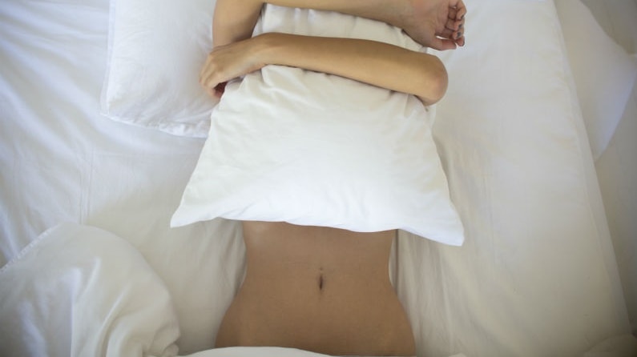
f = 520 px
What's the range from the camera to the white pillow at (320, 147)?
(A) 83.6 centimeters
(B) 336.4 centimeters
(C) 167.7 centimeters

(A)

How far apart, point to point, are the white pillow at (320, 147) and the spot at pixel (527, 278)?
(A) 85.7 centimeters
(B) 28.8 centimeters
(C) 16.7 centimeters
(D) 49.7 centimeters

(D)

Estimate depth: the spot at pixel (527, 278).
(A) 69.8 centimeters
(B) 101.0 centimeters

(B)

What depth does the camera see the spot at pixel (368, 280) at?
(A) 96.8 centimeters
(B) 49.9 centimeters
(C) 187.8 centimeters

(A)

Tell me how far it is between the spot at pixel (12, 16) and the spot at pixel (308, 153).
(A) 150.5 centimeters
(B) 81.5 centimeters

(B)

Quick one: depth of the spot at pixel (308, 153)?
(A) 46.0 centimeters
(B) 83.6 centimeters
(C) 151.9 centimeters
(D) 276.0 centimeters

(B)

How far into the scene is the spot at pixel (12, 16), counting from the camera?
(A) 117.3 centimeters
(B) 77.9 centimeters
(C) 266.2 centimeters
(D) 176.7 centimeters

(A)

